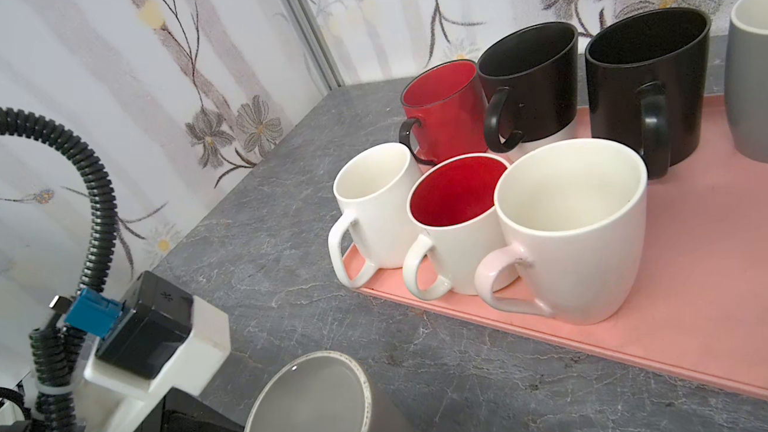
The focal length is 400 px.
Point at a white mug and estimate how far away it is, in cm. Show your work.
Pixel: (379, 227)
Edges: (370, 277), (378, 145)
Apparent span = √((378 − 370)² + (277 − 145)²) = 132 px
Actual span ≈ 12.5 cm
Distance = focal length × actual span / apparent span = 400 × 12.5 / 132 = 37.9 cm
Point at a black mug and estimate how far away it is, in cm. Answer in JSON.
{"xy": [643, 39], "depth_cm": 33.9}
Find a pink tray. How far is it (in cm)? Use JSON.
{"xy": [765, 305], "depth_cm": 24.3}
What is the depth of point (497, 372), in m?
0.294
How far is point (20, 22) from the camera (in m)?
0.548
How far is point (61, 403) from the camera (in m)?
0.161
